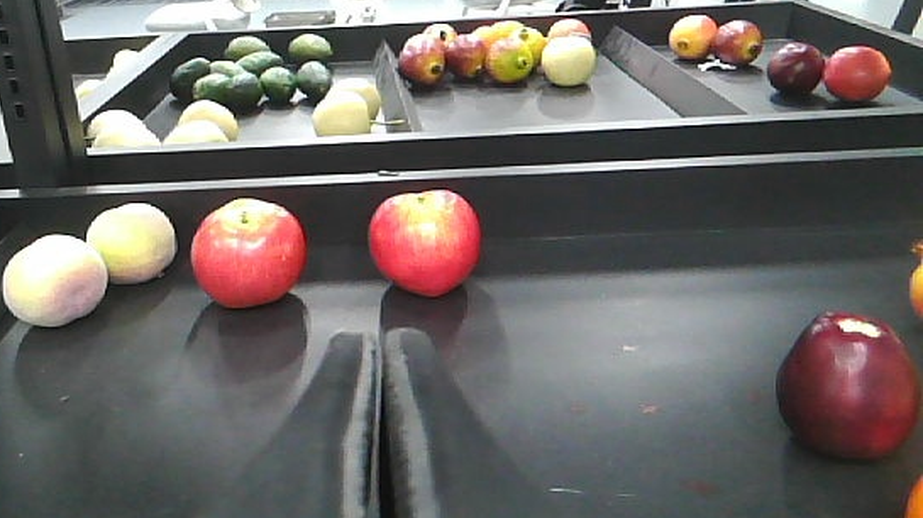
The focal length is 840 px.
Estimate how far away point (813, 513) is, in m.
0.47
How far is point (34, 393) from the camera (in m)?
0.63
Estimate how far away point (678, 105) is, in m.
1.20
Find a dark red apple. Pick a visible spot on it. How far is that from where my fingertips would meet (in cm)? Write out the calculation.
Where the fingertips would meet: at (377, 394), depth ~ 12.0 cm
Dark red apple: at (849, 385), depth ~ 48.2 cm
Forward = object depth - fingertip depth = 48.2 - 12.0 = 36.2 cm
Right of the fingertips ~ 26.9 cm
Down from the fingertips ~ 8.4 cm
Total distance = sqrt(forward**2 + right**2 + down**2) = sqrt(36.2**2 + 26.9**2 + 8.4**2) = 45.9 cm
